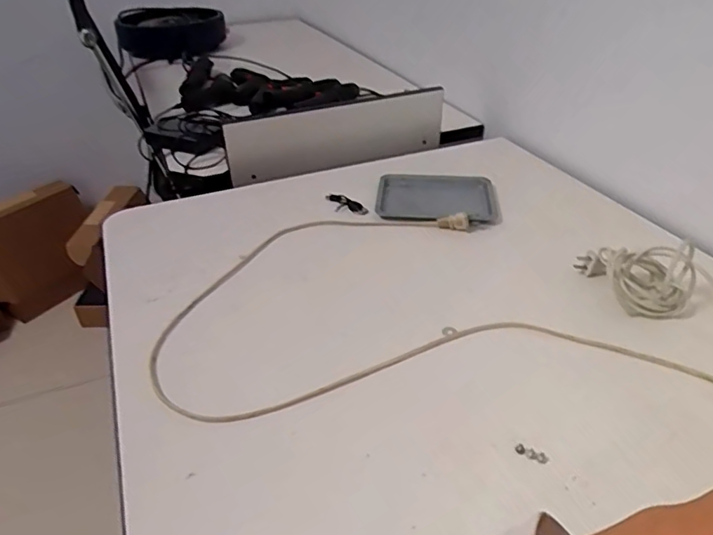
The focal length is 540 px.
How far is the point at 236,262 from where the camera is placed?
66.5cm

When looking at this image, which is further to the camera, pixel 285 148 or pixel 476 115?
pixel 476 115

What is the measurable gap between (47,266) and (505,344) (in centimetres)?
144.6

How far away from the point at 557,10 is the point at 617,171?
0.343 meters

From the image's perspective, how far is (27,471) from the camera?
1371 mm

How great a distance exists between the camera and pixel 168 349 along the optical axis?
21.19 inches

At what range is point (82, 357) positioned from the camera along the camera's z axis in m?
1.616

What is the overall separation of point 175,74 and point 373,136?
0.746 meters

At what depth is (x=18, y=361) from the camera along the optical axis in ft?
5.268

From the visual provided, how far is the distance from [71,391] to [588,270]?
1.347m

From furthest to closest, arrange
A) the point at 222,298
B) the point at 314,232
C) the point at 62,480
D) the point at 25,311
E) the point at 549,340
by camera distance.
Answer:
1. the point at 25,311
2. the point at 62,480
3. the point at 314,232
4. the point at 222,298
5. the point at 549,340

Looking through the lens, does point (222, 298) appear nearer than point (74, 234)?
Yes

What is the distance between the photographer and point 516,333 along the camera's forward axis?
548mm

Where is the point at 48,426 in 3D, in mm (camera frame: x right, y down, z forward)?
(-807, 417, 1414)

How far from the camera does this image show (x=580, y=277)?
2.067ft

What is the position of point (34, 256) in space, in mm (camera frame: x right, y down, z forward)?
(-915, -31, 1535)

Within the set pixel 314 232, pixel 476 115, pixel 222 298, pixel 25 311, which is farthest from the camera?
pixel 25 311

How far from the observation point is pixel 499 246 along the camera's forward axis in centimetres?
68.5

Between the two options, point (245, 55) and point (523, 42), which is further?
point (245, 55)

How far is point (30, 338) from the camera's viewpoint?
1641 millimetres

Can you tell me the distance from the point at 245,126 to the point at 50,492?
3.688ft

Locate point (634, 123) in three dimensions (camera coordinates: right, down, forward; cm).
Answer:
(51.7, -26.9, 100.5)

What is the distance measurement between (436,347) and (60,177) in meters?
1.613
